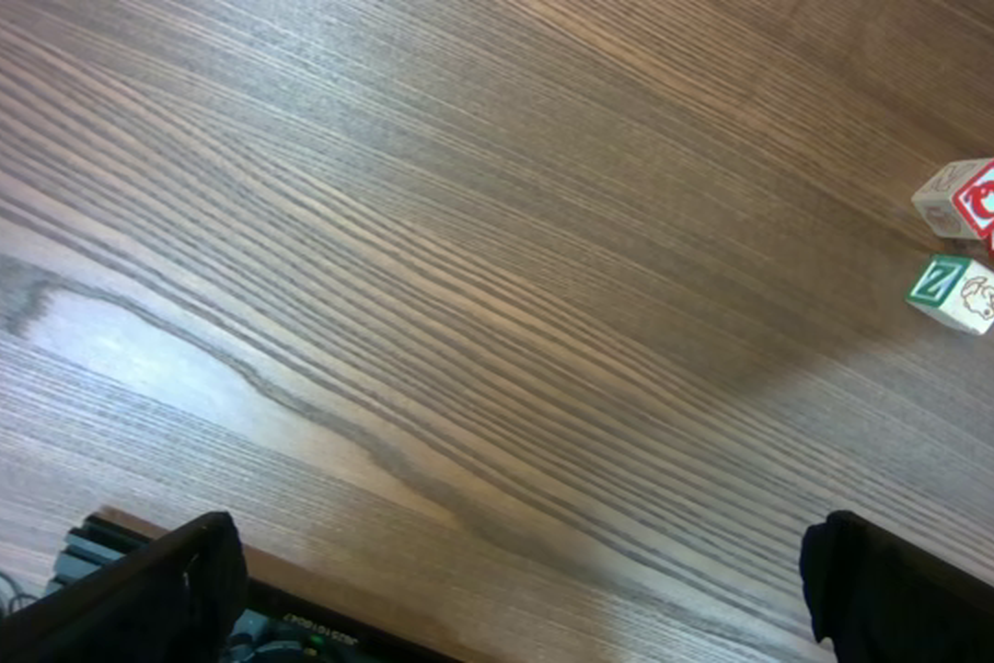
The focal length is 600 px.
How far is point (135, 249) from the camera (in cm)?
31.6
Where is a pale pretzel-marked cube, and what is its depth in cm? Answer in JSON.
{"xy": [959, 293], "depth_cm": 30.6}
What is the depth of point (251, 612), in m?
0.334
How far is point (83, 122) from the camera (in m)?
0.302
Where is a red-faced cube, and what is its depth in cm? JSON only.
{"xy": [967, 201], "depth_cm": 29.7}
